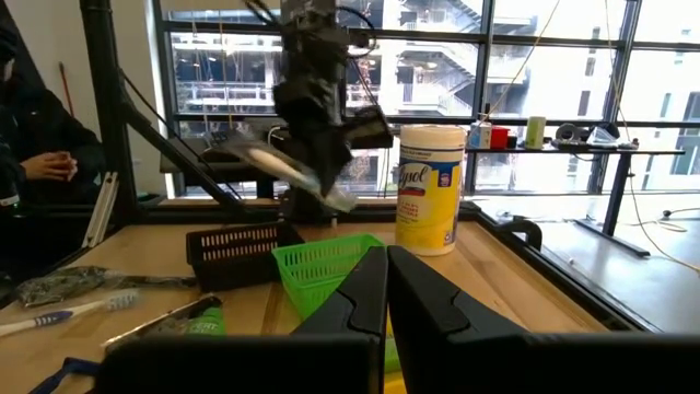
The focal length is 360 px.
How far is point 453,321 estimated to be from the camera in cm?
6.2

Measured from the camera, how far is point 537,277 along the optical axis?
54.3cm

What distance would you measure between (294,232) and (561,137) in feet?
8.417

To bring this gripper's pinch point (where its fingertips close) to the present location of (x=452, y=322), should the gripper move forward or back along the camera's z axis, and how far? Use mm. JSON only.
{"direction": "back", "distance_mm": 48}

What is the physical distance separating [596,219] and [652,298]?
4.575 feet

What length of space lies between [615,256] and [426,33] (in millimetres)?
2478

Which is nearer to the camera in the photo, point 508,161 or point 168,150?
point 168,150

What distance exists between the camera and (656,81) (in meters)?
3.569

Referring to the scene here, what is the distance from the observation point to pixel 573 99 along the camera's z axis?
141.78 inches

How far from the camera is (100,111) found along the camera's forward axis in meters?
0.640

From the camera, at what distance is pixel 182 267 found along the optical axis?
21.25 inches

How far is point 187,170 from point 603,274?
2516 millimetres

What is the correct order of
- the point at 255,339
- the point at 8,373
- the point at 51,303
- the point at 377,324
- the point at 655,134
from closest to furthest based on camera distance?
the point at 255,339, the point at 377,324, the point at 8,373, the point at 51,303, the point at 655,134

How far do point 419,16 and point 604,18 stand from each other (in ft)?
5.997

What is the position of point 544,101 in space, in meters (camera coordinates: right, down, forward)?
(1.877, -0.989, 3.593)

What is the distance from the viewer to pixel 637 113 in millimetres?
3623

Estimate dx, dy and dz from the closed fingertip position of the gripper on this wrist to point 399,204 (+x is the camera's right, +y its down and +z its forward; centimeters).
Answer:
(6.0, -1.0, 50.0)

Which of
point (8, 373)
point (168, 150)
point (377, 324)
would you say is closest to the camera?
point (377, 324)

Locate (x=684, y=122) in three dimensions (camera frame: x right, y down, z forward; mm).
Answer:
(3350, -793, 3647)

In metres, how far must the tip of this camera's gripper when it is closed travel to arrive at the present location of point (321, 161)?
0.313

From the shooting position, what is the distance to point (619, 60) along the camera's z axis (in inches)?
139.43

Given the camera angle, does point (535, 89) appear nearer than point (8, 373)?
No

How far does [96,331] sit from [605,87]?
444.1 cm

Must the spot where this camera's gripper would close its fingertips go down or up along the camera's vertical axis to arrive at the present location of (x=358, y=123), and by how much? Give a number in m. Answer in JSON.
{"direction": "up", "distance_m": 0.110}

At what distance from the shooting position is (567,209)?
3.455 m

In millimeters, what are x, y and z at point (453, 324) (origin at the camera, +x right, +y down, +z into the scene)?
(16, 21, 61)
